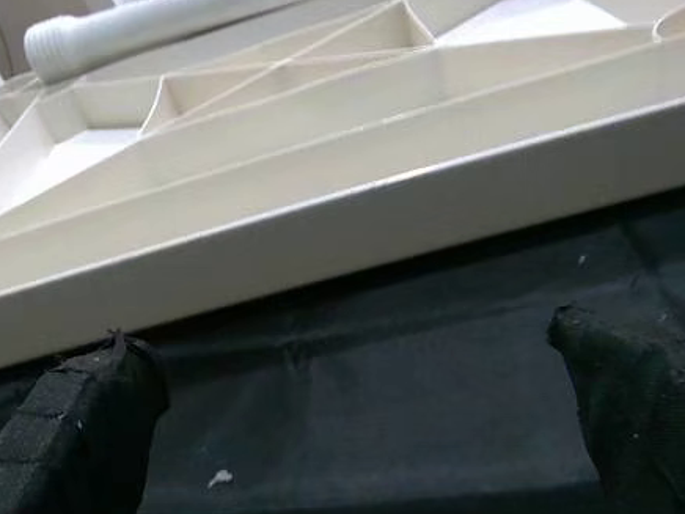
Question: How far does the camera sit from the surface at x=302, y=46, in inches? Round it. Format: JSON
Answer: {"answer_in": 15}

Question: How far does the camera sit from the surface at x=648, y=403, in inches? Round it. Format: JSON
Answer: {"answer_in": 3}

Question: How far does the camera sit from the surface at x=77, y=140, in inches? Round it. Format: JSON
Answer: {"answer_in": 17}

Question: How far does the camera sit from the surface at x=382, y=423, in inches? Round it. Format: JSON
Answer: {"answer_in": 6}

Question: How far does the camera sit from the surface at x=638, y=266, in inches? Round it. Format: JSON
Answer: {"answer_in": 7}

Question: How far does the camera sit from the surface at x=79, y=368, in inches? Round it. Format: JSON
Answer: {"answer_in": 3}

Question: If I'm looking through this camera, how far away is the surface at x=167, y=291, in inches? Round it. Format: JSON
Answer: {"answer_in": 8}

